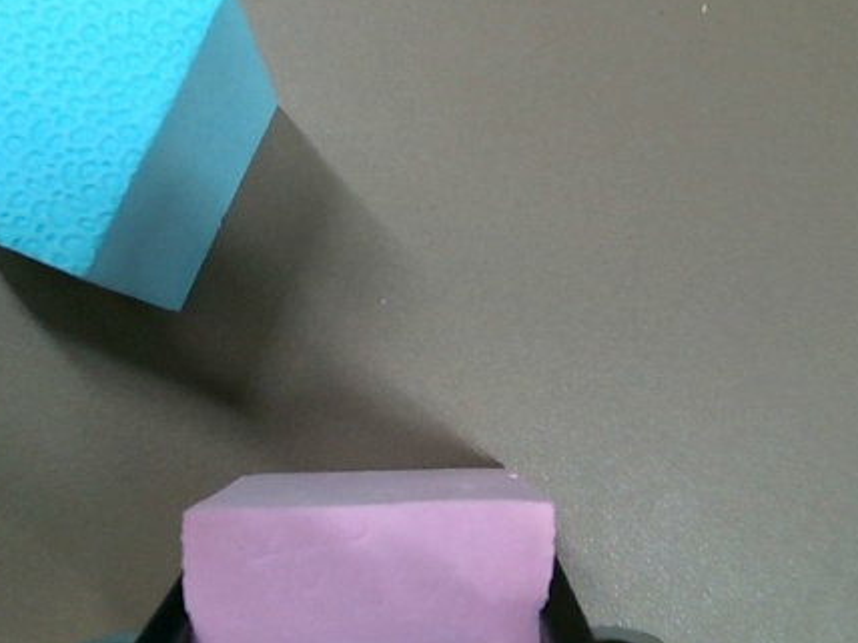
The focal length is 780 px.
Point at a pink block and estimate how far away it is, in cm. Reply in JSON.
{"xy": [363, 605], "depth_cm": 12.8}
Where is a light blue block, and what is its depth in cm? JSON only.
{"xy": [43, 81], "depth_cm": 13.2}
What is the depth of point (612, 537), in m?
0.186
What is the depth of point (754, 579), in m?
0.186
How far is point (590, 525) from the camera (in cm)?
18.6
